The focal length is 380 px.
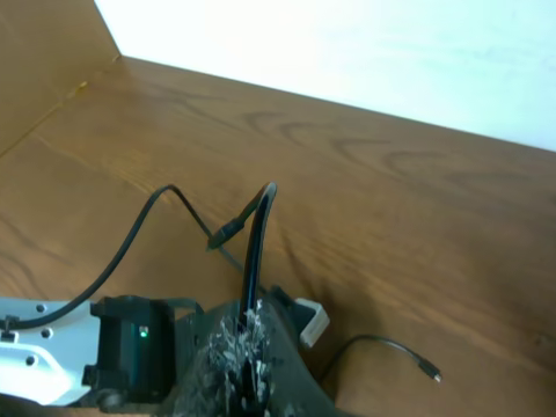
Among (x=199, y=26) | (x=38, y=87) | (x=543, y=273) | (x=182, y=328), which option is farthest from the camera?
(x=38, y=87)

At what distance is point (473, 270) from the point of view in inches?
20.67

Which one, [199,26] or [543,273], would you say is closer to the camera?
[543,273]

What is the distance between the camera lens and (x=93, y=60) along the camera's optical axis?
97.8 centimetres

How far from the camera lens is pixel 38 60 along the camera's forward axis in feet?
2.798

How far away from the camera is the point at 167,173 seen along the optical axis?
2.371 feet

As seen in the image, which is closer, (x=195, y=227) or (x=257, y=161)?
(x=195, y=227)

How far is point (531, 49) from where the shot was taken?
52.2cm

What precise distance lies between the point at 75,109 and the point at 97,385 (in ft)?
2.884

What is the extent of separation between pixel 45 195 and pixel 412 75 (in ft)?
2.429

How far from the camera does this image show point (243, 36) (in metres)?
0.752

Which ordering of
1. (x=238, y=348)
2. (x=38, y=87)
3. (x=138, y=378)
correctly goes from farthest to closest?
(x=38, y=87), (x=138, y=378), (x=238, y=348)

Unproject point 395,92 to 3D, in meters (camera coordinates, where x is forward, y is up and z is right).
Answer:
(0.674, 0.202, 0.202)

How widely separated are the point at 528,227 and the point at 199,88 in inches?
27.23

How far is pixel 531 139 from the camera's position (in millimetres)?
619

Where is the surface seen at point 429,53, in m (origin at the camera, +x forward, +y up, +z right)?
(0.593, 0.235, 0.227)

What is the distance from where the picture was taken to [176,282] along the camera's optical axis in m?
0.578

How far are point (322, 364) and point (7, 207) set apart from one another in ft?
2.332

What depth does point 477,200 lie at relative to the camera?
58.5 centimetres

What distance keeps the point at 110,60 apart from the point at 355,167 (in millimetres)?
790

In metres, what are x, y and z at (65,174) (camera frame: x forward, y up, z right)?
(0.774, 0.075, -0.464)

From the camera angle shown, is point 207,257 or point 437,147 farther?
point 437,147

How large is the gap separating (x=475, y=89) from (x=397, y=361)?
1.374 ft
